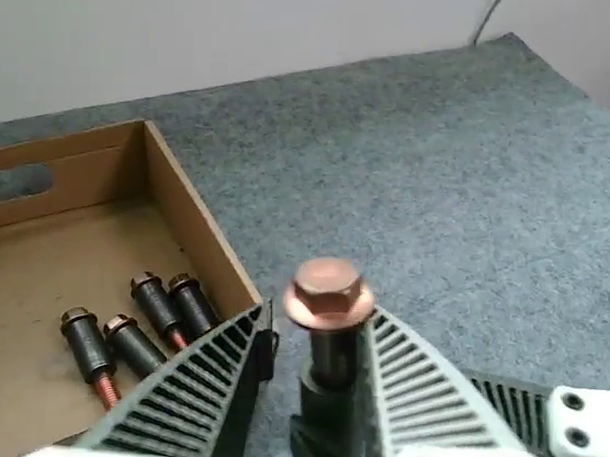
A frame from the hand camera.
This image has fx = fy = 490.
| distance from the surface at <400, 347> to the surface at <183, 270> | 0.28 m |
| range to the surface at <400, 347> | 0.11 m |
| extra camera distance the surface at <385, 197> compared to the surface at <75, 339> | 0.17 m |
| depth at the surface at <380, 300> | 0.37 m |
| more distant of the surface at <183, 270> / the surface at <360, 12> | The surface at <360, 12> |
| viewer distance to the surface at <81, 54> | 0.47 m |
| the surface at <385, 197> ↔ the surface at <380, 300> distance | 0.13 m |
